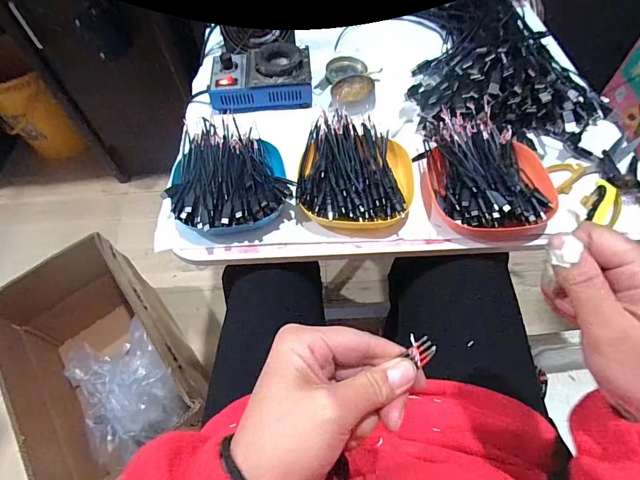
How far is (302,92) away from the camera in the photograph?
56.3 cm

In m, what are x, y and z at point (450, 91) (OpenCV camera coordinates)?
(0.181, -0.205, 0.536)

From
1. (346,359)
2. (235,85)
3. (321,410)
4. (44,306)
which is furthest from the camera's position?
(44,306)

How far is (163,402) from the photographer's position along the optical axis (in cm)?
66.9

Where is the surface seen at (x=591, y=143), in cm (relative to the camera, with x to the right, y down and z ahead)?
(36.5, -13.0, 52.6)

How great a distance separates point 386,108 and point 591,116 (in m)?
0.28

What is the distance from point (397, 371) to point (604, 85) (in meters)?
1.08

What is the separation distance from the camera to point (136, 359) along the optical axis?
2.066ft

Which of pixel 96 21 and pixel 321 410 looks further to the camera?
pixel 96 21

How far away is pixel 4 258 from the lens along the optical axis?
1112 mm

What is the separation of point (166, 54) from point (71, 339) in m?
0.70

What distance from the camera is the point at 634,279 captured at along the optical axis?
0.706 ft

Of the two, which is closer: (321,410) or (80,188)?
(321,410)

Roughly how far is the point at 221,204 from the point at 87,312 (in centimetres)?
69.4

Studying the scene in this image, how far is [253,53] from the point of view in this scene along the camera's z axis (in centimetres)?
56.8

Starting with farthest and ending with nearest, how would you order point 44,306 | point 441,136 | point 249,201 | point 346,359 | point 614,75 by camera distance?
point 614,75
point 44,306
point 441,136
point 249,201
point 346,359

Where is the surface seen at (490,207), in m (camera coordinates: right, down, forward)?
(0.183, -0.035, 0.418)

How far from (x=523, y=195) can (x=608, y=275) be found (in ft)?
0.72

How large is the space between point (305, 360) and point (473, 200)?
29.5 cm

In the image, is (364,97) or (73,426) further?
(73,426)

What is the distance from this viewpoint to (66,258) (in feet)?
2.69

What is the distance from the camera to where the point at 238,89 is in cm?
55.1

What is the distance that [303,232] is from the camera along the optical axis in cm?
45.8
